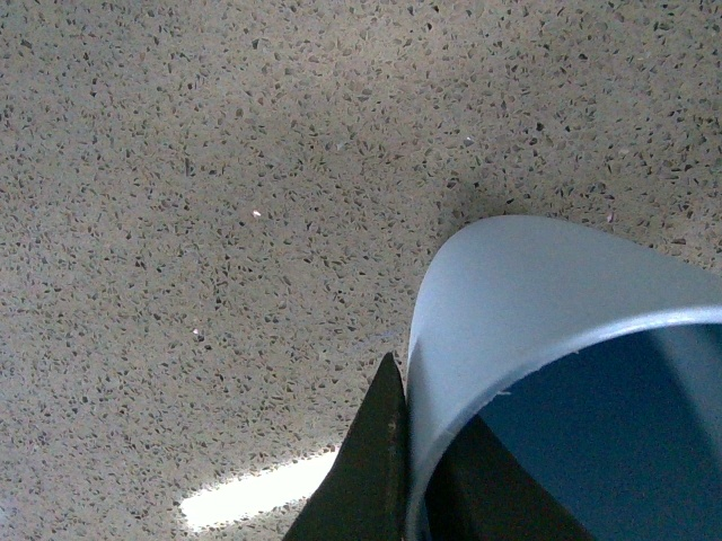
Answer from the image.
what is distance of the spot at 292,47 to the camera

6.7 inches or so.

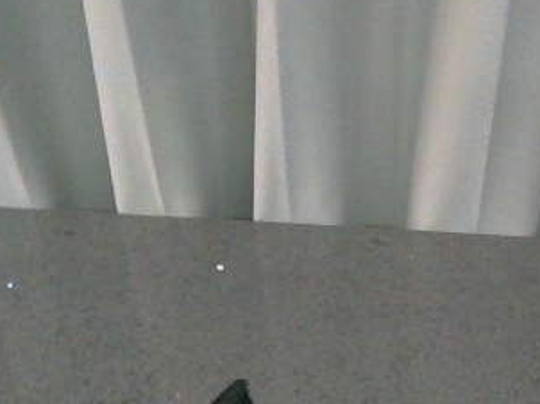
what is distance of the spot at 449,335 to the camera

20.8 inches or so.

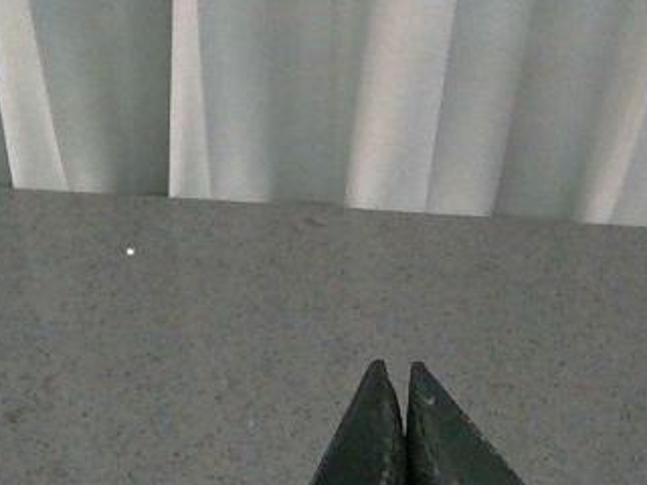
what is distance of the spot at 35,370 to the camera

19.5 inches or so.

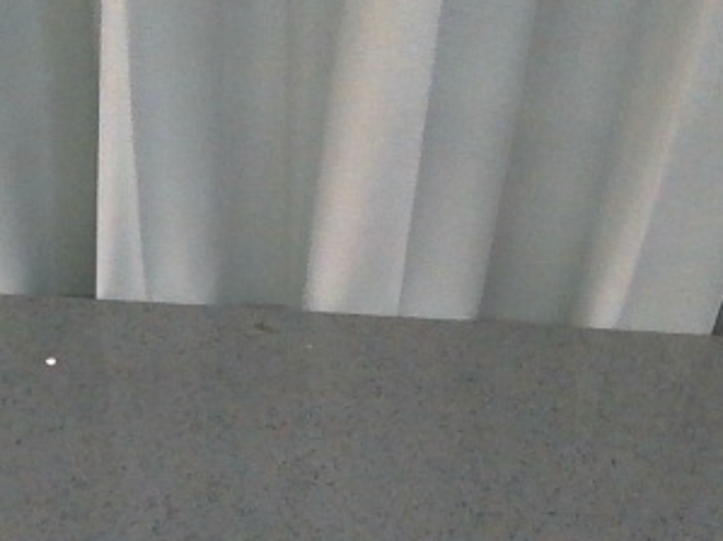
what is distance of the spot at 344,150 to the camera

24.7 inches or so.

